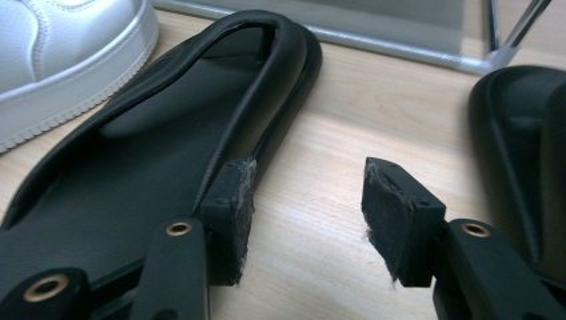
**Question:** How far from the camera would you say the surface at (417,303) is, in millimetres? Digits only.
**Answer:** 125

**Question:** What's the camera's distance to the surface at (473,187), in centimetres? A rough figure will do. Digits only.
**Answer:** 16

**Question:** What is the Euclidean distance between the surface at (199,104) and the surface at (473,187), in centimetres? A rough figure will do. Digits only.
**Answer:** 18

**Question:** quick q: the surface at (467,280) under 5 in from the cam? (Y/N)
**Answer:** Y

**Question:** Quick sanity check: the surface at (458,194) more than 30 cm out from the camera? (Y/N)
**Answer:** N

